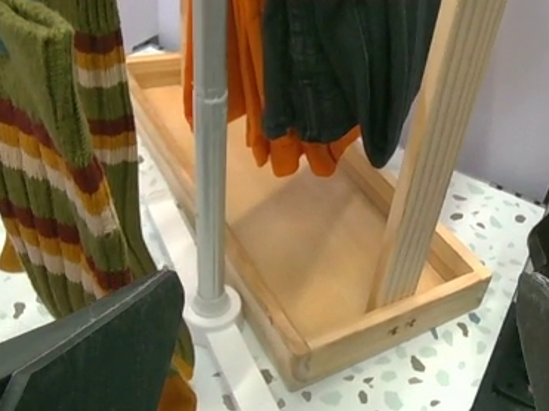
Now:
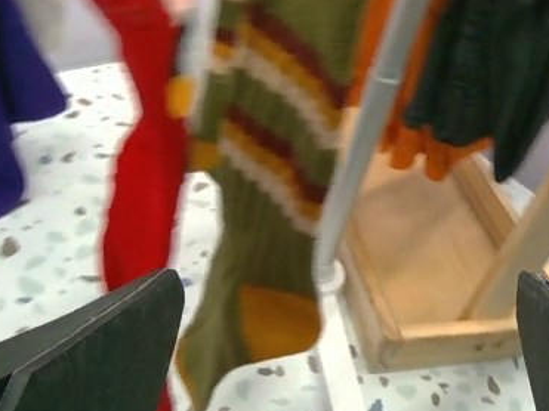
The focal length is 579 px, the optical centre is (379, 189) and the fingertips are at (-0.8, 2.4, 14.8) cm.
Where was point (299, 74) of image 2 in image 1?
[47, 156]
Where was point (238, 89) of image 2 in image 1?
[3, 182]
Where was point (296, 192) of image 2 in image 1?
[93, 283]
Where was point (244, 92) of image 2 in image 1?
[10, 184]
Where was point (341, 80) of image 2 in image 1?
[74, 163]
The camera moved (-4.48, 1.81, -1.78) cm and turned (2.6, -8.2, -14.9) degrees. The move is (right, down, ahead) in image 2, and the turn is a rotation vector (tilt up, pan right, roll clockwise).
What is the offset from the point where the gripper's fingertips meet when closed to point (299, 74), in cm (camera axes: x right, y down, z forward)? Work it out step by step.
In image 1: (47, 156)
Lens distortion: small
Without the rotation = (47, 156) rotated by (-2.6, 8.2, 14.9) degrees = (164, 115)
Parallax in x = 164 - 299 = -135 px
Pixels from centre = 164 - 379 = -215 px
Depth = (focal length · move right - pixels from centre · move ahead) / parallax = (579 · (-4.48) - (-215) · (-1.78)) / (-135) = (-2593.92 - 382.7) / (-135) = -2976.62 / (-135) = 22.0 cm
Right of the camera = (x - centre x) · depth / focal length = (299 - 379) · 22.0 / 579 = -3.0 cm
Down from the camera = (y - centre y) · depth / focal length = (74 - 189) · 22.0 / 579 = -4.4 cm
Offset = (right, down, depth) - fingertips = (-3.0, -4.4, 22.0) - (-0.8, 2.4, 14.8) = (-2.2, -6.8, 7.2) cm
Between the fingers? no
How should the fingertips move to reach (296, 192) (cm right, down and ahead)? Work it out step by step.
In image 1: (93, 283)
Lens distortion: small
Without the rotation = (93, 283) rotated by (-2.6, 8.2, 14.9) degrees = (171, 241)
Parallax in x = 171 - 296 = -125 px
Pixels from centre = 171 - 379 = -208 px
Depth = (focal length · move right - pixels from centre · move ahead) / parallax = (579 · (-4.48) - (-208) · (-1.78)) / (-125) = (-2593.92 - 370.24) / (-125) = -2964.16 / (-125) = 23.7 cm
Right of the camera = (x - centre x) · depth / focal length = (296 - 379) · 23.7 / 579 = -3.4 cm
Down from the camera = (y - centre y) · depth / focal length = (192 - 189) · 23.7 / 579 = 0.1 cm
Offset = (right, down, depth) - fingertips = (-3.4, 0.1, 23.7) - (-0.8, 2.4, 14.8) = (-2.6, -2.3, 8.9) cm
Between the fingers? no
